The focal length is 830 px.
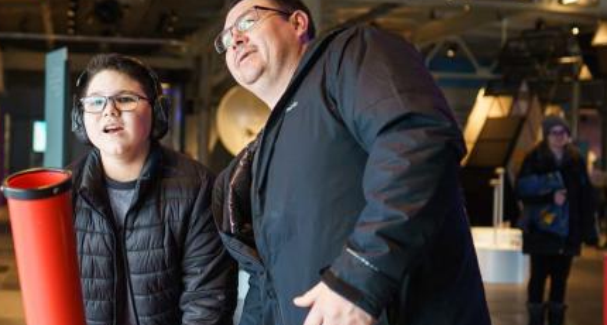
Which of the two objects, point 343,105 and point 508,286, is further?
point 508,286

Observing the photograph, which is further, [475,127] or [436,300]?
[475,127]

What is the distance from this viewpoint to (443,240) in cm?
144

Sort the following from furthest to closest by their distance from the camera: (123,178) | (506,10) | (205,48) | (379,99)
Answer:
1. (205,48)
2. (506,10)
3. (123,178)
4. (379,99)

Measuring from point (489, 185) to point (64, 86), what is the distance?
7.98 metres

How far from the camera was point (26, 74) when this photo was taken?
976 inches

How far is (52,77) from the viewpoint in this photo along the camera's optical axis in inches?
291

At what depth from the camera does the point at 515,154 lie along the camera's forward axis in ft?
46.4

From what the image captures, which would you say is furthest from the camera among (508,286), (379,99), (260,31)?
(508,286)

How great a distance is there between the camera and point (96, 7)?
12.0 meters

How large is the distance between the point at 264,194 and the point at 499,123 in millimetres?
12783

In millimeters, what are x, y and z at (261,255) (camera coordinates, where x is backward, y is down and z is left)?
(-1538, 170, 78)

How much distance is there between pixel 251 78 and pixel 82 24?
19.7 metres

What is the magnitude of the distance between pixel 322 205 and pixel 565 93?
24265 mm

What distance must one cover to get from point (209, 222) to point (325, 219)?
1.81ft

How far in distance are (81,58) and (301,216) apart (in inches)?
868

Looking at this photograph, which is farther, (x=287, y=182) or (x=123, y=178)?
(x=123, y=178)

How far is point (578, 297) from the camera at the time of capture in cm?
816

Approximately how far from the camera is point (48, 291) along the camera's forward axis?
3.23ft

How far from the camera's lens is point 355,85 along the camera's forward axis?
1.36 metres

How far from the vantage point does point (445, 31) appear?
17335 mm

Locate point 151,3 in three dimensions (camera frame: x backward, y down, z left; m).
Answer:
(-16.94, -3.28, 3.12)

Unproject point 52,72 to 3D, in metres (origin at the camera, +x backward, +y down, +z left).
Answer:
(-7.40, -0.82, 2.28)
